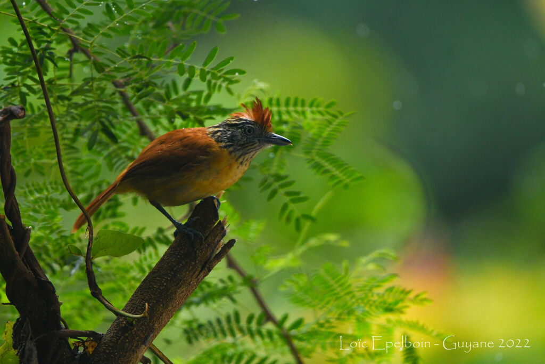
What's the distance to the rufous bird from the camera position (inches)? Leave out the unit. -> 20.1
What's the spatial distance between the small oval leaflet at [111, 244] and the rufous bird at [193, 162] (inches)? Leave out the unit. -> 5.0
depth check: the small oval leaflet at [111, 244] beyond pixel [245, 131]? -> no
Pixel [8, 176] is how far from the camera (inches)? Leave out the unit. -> 14.2
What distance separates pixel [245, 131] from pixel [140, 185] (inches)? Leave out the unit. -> 3.6
